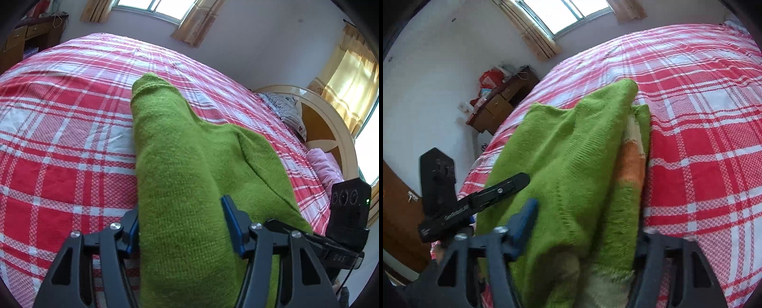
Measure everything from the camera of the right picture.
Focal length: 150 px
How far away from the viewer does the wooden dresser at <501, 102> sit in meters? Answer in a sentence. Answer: I'd estimate 1.481 m.
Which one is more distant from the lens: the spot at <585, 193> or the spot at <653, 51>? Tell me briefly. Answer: Looks like the spot at <653, 51>.
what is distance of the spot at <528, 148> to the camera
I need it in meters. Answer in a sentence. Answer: I'd say 0.190 m.
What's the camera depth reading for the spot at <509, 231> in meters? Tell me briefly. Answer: Estimated at 0.075 m.
